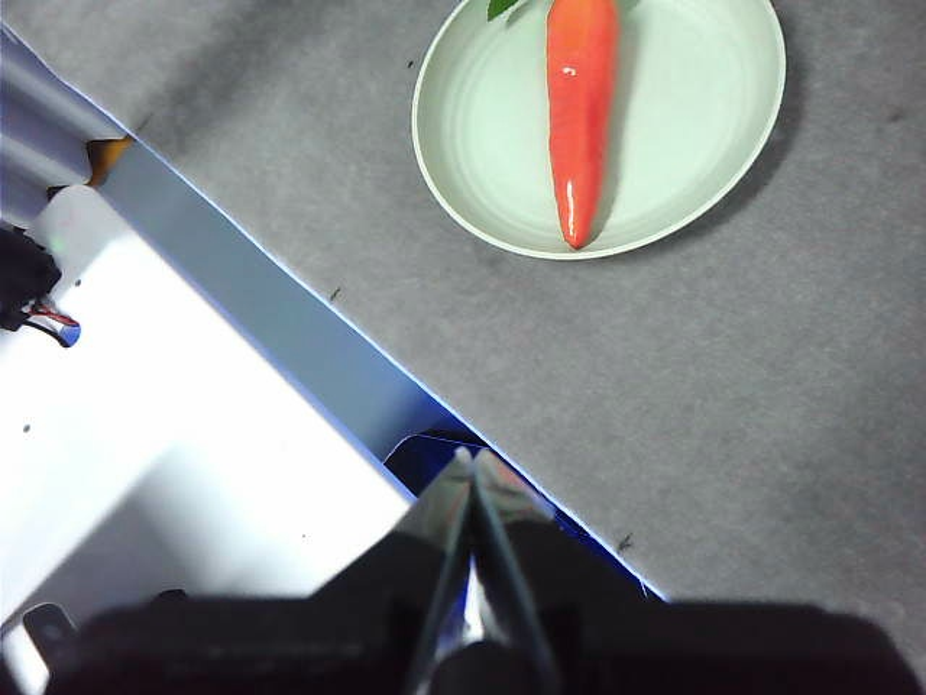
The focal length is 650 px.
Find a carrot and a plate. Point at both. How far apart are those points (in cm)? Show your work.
Carrot: pixel (579, 109), depth ≈ 34.0 cm
Plate: pixel (680, 131), depth ≈ 35.3 cm
Gap in the image plane ≈ 5.7 cm
Depth gap = 35.3 - 34.0 = 1.3 cm
Distance = sqrt(gap in the image plane^2 + depth gap^2) = sqrt(5.7^2 + 1.3^2) = 5.8 cm
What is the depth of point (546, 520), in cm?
10.2
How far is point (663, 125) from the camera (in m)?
0.357
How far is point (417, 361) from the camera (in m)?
0.371
